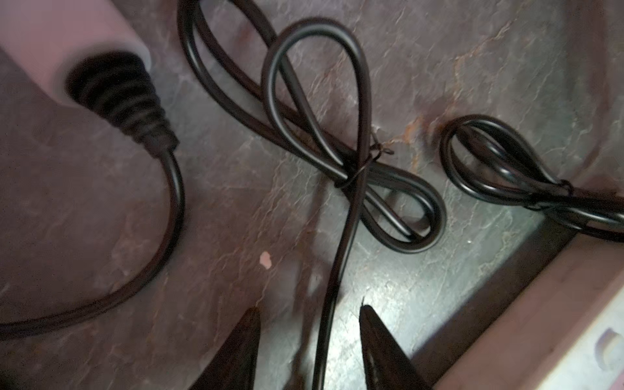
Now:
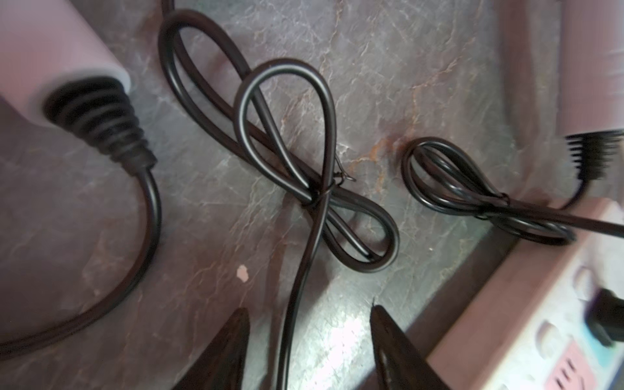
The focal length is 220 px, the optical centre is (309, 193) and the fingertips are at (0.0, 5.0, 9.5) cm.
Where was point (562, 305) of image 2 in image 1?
out of view
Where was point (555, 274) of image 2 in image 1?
[622, 277]
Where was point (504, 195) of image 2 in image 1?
[564, 182]
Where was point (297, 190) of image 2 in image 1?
[331, 168]
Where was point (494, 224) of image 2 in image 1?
[547, 216]
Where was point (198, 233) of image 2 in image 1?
[221, 218]
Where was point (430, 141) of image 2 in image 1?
[475, 120]
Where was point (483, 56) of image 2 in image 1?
[544, 17]
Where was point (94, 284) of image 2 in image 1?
[123, 265]
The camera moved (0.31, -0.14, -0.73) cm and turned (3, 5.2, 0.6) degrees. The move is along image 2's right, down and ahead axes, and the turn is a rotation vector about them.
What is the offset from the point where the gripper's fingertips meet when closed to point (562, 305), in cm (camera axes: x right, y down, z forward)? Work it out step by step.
In image 1: out of view, so can't triangulate
Estimated depth ≈ 12.3 cm
Right of the camera ≈ 14.3 cm
Down from the camera ≈ 5.9 cm
Offset = (right, down, depth) − fingertips = (14.3, 5.9, 12.3) − (0.0, 5.0, 9.5) = (14.3, 0.9, 2.8) cm
If I closed now, would that point be between the fingertips? no
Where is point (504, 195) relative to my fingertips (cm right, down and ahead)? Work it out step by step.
In image 1: (564, 182)
Lens distortion: small
With the camera's turn undone = (564, 182) rotated by (-3, -5.2, -0.6) degrees = (521, 192)
Disparity in x = 521 − 504 = 17 px
Pixels from centre = 521 − 309 = 212 px
Depth = (focal length × move right − pixels from centre × move ahead) / disparity = (220 × 0.31 − 212 × (-0.73)) / 17 = (68.2 − (-154.76)) / 17 = 222.96 / 17 = 13.1 cm
Right of the camera = (x − centre x) × depth / focal length = (504 − 309) × 13.1 / 220 = 11.6 cm
Down from the camera = (y − centre y) × depth / focal length = (195 − 193) × 13.1 / 220 = 0.1 cm
Offset = (right, down, depth) − fingertips = (11.6, 0.1, 13.1) − (0.0, 5.0, 9.5) = (11.6, -4.9, 3.6) cm
If I closed now, would that point be between the fingertips? no
